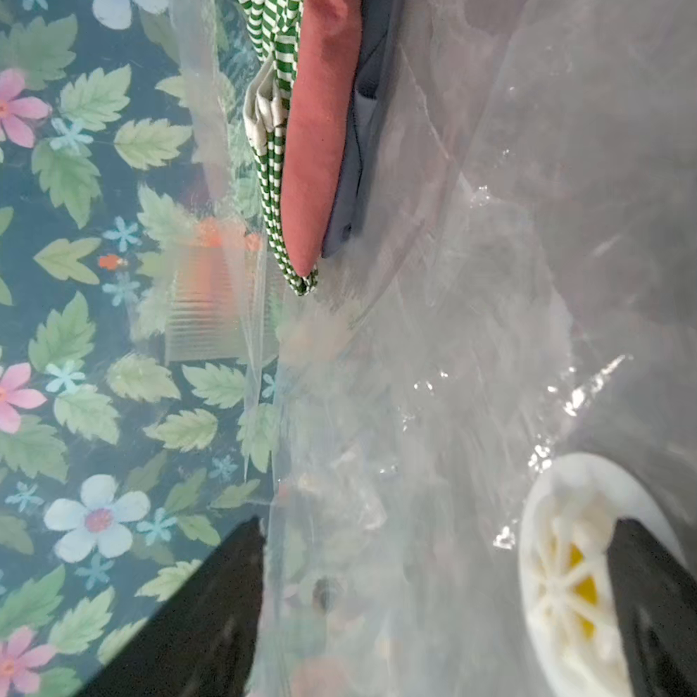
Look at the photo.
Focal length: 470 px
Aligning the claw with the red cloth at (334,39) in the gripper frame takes 3.9 cm left and 8.3 cm up.
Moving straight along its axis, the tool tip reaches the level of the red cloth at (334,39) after 17.3 cm.
